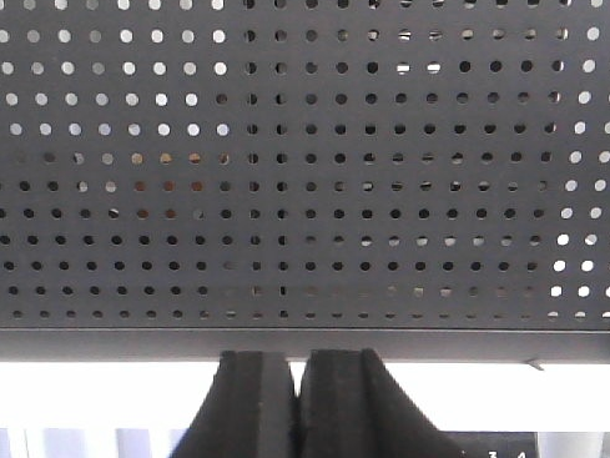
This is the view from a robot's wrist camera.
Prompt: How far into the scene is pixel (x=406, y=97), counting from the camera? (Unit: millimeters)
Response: 325

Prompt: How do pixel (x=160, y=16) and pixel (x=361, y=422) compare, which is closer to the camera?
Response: pixel (x=361, y=422)

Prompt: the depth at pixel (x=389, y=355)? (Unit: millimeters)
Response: 370

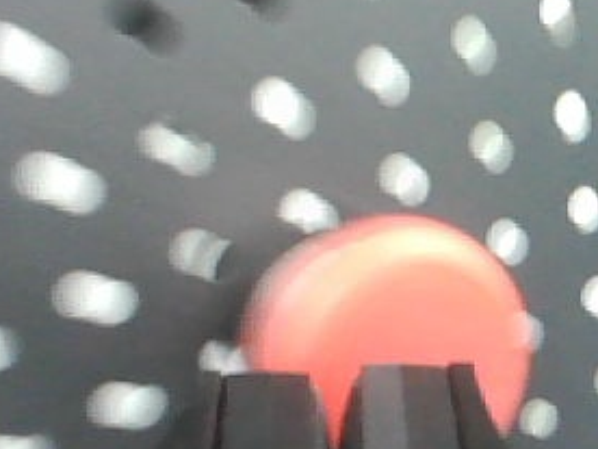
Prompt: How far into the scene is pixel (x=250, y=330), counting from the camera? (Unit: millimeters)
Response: 146

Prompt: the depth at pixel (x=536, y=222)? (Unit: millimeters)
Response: 167

